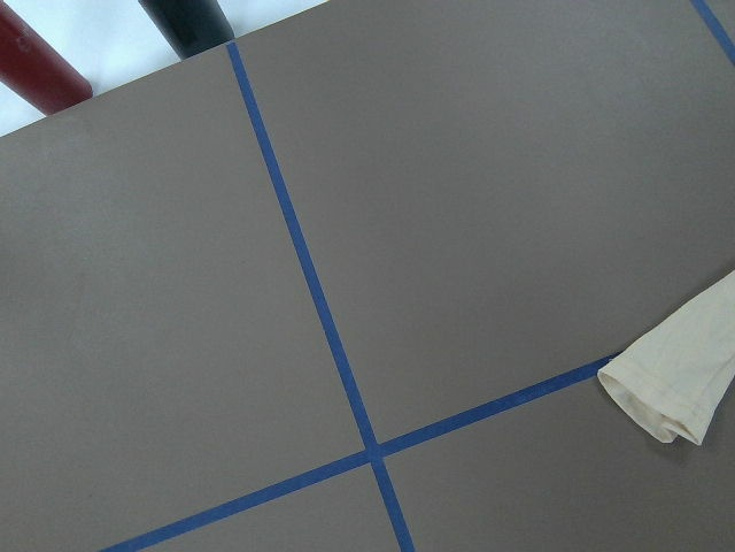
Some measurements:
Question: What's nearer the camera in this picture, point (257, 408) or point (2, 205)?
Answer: point (257, 408)

